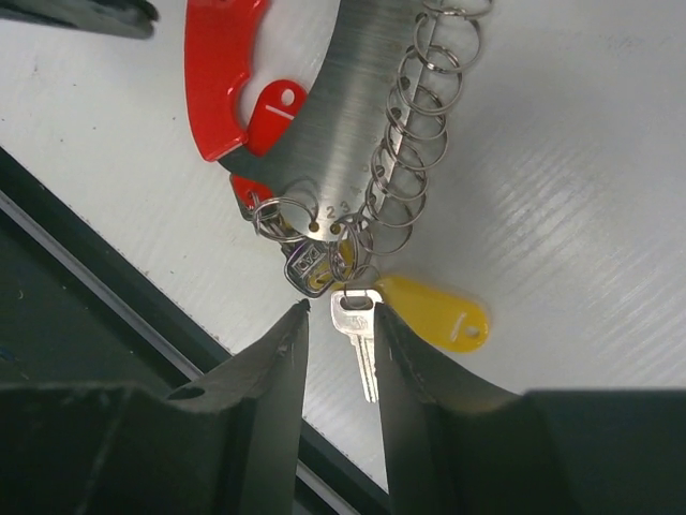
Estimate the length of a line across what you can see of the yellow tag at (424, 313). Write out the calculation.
Physical span ≈ 4.2 cm
Edge pixels: (383, 299), (487, 335)
Span in the image = √((487 - 383)² + (335 - 299)²) = 110 px
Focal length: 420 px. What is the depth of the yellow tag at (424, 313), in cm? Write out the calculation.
Depth = focal length · physical span / span in the image = 420 · 4.2 / 110 = 16.0 cm
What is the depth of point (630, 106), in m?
0.131
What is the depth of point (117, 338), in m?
0.207
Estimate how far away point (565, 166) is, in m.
0.140
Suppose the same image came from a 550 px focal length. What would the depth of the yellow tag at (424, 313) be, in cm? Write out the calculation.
Depth = focal length · physical span / span in the image = 550 · 4.2 / 110 = 21.0 cm
